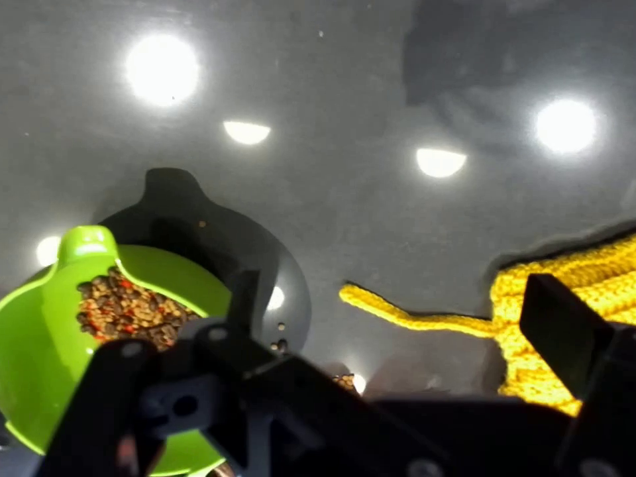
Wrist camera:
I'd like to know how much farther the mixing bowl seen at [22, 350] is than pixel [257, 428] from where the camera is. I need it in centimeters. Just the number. 25.2
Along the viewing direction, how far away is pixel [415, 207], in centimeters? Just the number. 35.2
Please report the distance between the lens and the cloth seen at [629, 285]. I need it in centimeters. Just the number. 34.0
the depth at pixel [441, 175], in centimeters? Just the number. 34.1
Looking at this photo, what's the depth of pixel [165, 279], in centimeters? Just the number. 30.8
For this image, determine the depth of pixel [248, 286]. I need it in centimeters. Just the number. 14.3
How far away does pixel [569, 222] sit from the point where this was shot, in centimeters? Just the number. 35.7
